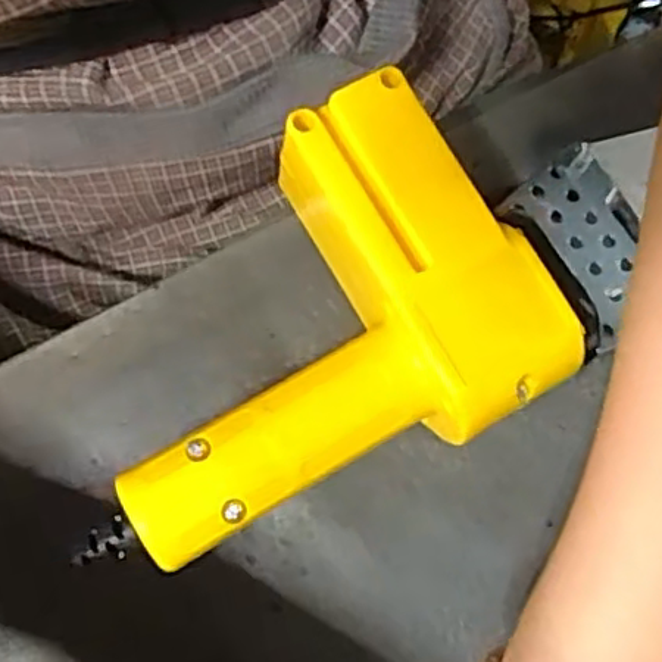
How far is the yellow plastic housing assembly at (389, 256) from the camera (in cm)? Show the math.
Endpoints: (115, 494), (526, 236)
Physical size ≈ 16.0 cm
Size in the image = √((526 - 115)² + (494 - 236)²) = 485 px
Focal length ≈ 850 px
Depth = focal length · physical size / size in the image = 850 · 16.0 / 485 = 28.0 cm
